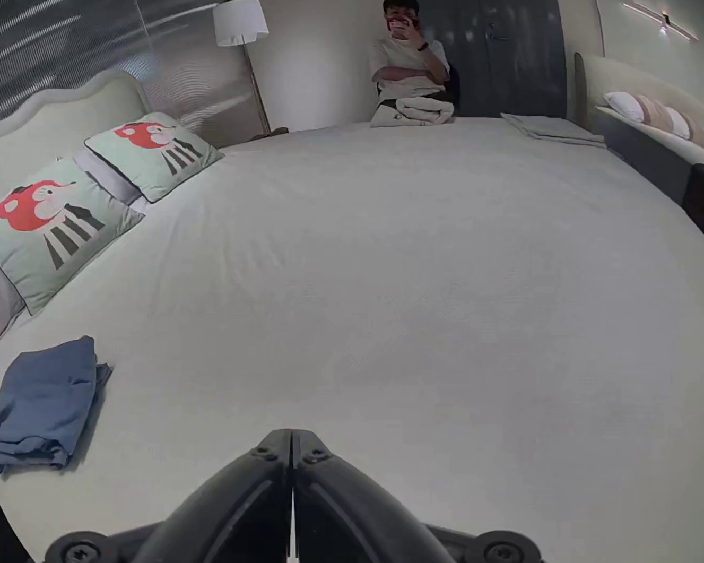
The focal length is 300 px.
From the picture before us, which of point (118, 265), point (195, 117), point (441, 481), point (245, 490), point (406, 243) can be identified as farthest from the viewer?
point (195, 117)

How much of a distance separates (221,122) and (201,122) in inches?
9.23

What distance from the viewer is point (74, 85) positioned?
762 mm

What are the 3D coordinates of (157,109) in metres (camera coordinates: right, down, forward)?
(-1.077, -1.042, 1.325)

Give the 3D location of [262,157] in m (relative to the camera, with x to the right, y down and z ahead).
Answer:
(-0.285, -0.420, 0.929)

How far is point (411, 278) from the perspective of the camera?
1.112 ft

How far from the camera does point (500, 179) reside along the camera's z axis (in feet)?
1.735

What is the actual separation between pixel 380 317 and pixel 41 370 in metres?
0.406

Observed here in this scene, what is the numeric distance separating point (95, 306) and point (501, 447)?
61.6cm

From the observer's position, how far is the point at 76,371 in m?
0.232

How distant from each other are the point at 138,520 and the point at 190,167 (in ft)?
3.603

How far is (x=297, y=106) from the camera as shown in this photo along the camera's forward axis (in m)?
2.408

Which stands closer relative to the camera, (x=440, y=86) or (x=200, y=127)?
(x=440, y=86)

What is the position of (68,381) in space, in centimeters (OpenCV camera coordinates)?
(-31.8, 11.1, 22.4)

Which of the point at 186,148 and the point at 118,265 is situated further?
the point at 186,148

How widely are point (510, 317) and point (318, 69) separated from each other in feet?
8.823

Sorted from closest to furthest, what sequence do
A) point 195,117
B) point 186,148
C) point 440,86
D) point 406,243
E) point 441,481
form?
point 441,481 < point 406,243 < point 186,148 < point 440,86 < point 195,117

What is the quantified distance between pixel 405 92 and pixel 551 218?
1303mm

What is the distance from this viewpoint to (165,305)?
0.368 metres

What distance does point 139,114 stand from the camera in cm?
113.5

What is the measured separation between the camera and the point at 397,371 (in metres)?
0.248

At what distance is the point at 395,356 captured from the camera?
261 mm

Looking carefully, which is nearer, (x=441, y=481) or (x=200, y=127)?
(x=441, y=481)
